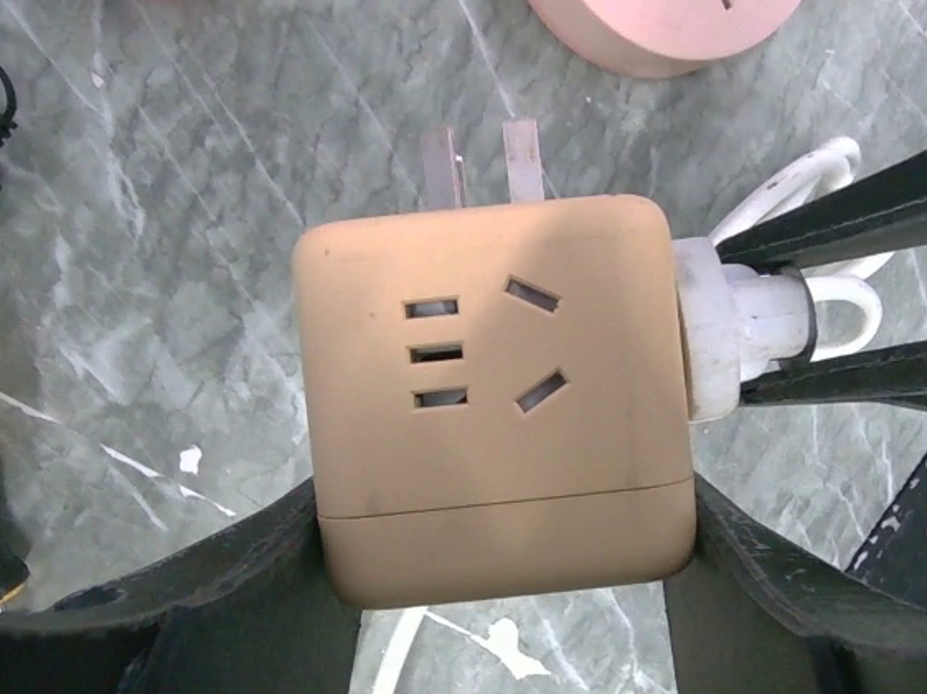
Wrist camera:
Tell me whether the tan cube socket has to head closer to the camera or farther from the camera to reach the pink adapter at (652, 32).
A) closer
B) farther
B)

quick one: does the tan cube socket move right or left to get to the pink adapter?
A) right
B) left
A)

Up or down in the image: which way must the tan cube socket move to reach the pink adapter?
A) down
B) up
B)

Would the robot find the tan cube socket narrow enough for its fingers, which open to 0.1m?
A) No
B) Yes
B)

